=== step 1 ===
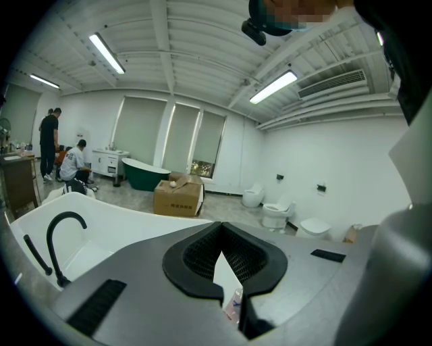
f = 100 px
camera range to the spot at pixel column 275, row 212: 5.6 feet.
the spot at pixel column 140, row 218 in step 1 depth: 2.0 feet.
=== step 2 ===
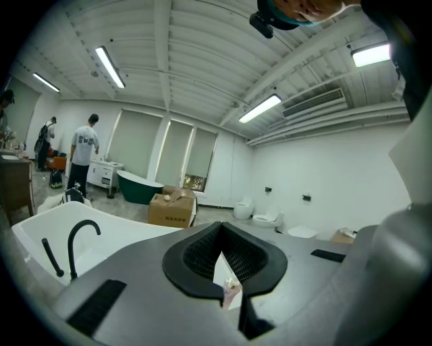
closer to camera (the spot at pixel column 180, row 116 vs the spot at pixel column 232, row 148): The spot at pixel column 180, row 116.
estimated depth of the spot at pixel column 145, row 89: 5.9 feet.
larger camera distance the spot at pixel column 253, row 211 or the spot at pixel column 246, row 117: The spot at pixel column 253, row 211.
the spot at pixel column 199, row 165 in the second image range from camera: 10.3 feet.
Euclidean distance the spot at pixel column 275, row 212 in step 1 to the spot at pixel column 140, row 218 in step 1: 6.6 feet.
